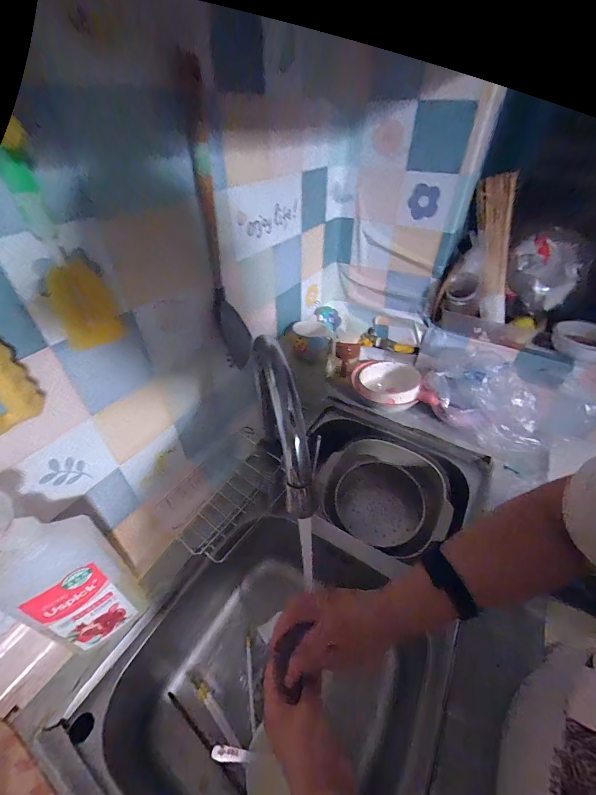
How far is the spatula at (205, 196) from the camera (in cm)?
48.6
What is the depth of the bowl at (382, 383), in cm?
83.7
